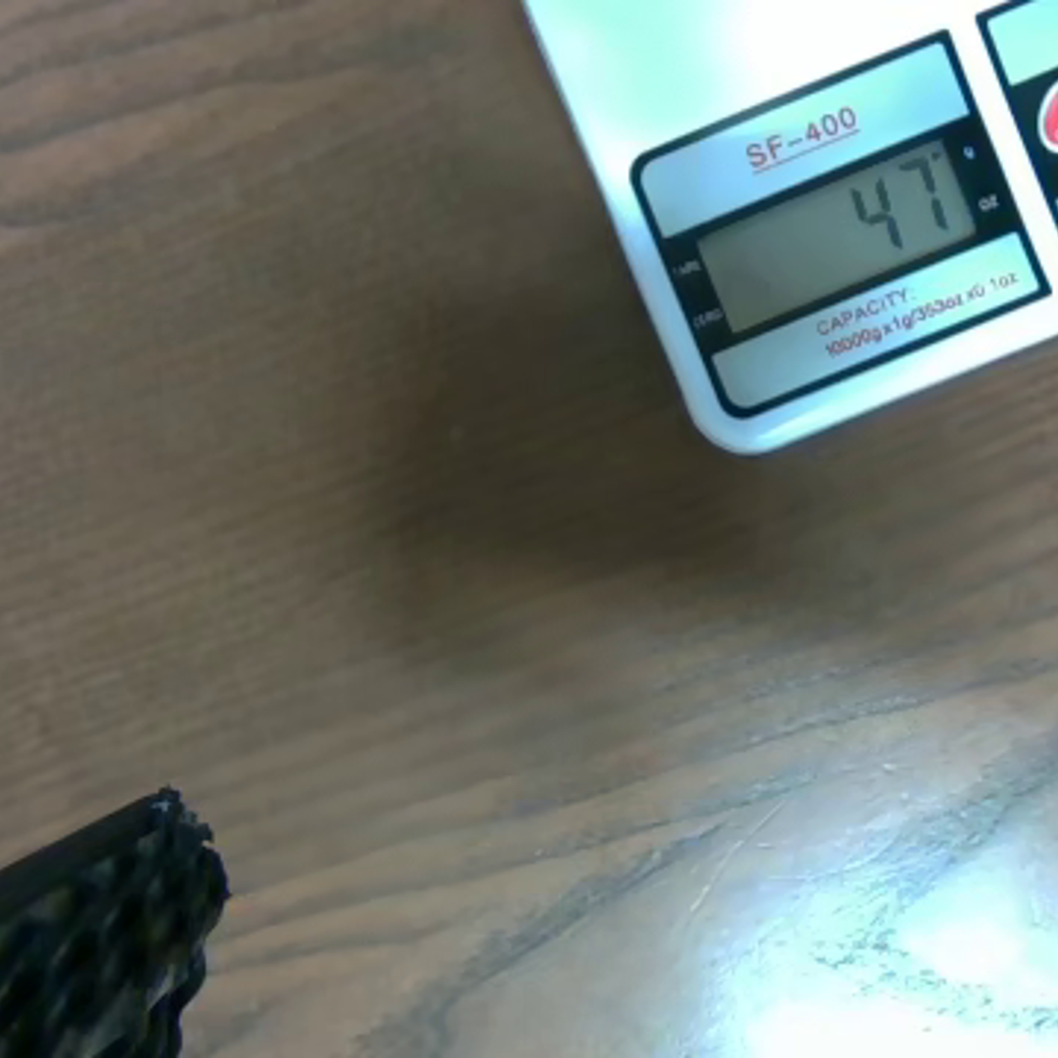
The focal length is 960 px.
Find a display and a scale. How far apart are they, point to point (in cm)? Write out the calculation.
Display: pixel (844, 233), depth: about 18.5 cm
Scale: pixel (918, 177), depth: about 18.4 cm
Offset across the image: about 1.8 cm
Depth offset = 18.5 - 18.4 = 0.1 cm
Distance = sqrt(offset across the image^2 + depth offset^2) = sqrt(1.8^2 + 0.1^2) = 1.8 cm
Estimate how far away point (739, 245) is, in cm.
18.6
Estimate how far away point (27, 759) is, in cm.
20.4
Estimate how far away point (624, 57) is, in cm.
18.8
